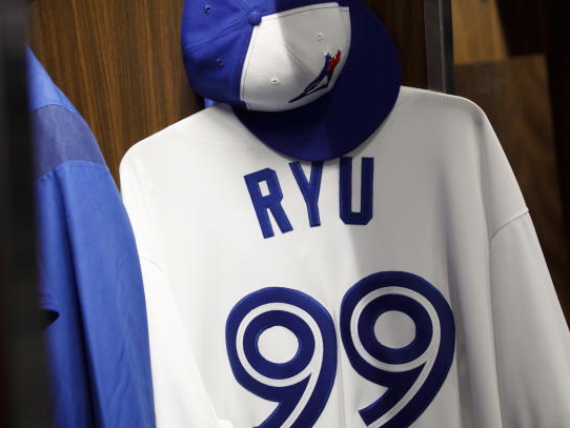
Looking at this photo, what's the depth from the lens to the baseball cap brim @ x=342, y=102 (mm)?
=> 1590
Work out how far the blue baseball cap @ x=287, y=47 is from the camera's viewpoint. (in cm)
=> 151.8
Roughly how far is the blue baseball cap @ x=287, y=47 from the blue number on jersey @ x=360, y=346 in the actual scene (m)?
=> 0.341
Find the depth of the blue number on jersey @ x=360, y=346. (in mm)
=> 1571
